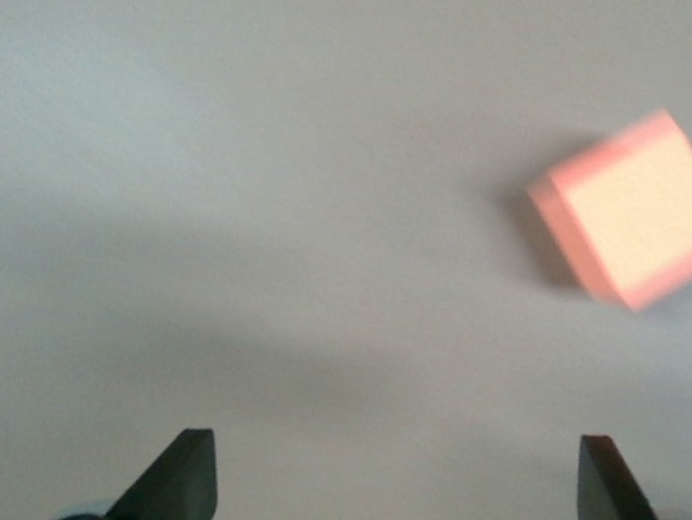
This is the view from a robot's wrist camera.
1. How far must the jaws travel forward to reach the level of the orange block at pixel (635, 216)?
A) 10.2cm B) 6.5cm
A
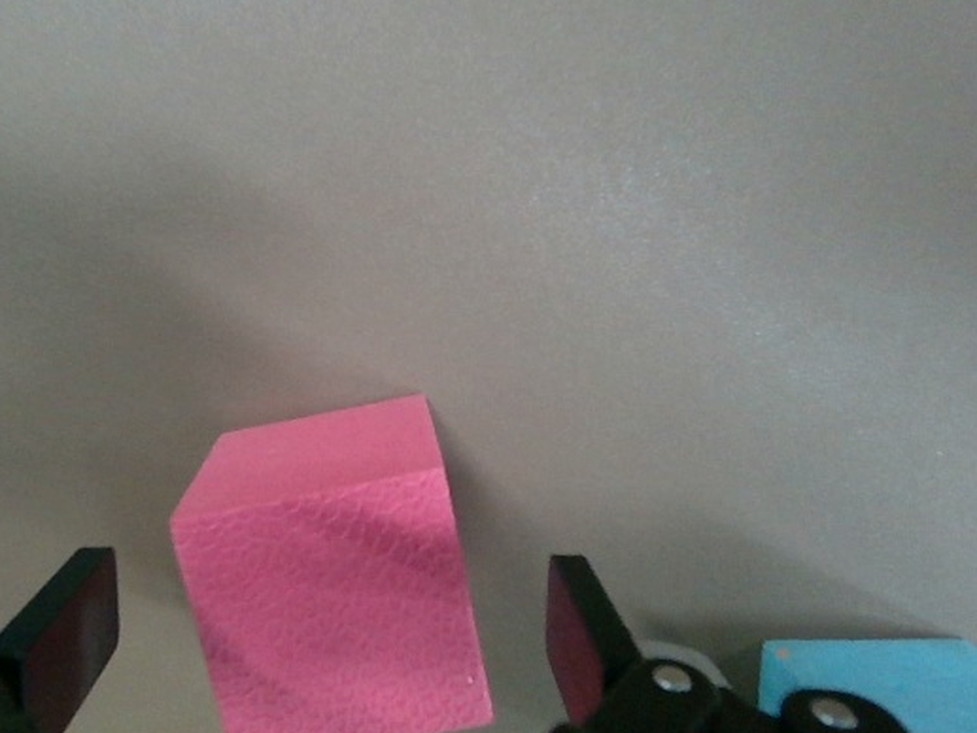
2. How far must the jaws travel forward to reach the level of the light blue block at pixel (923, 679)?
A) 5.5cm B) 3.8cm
B
